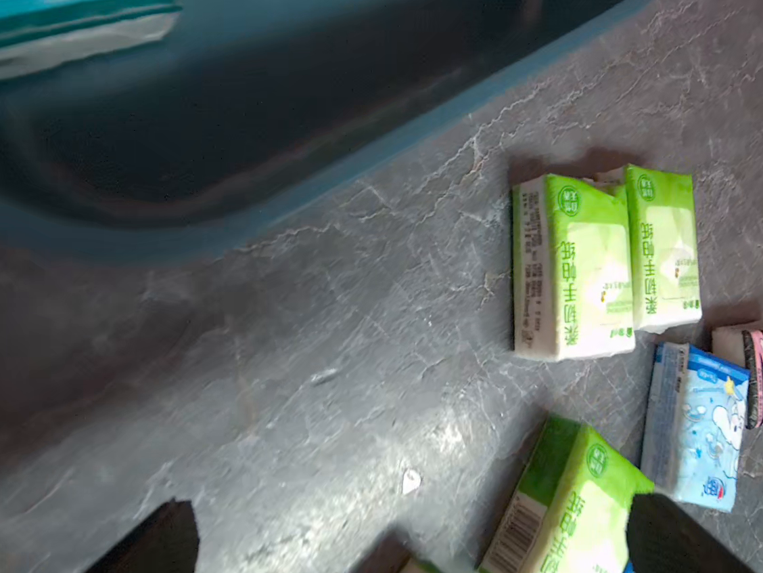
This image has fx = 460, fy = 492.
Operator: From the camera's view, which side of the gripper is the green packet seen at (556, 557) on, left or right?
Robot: Right
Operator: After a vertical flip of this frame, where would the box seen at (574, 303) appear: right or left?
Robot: Right
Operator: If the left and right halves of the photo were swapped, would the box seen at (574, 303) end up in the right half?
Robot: No
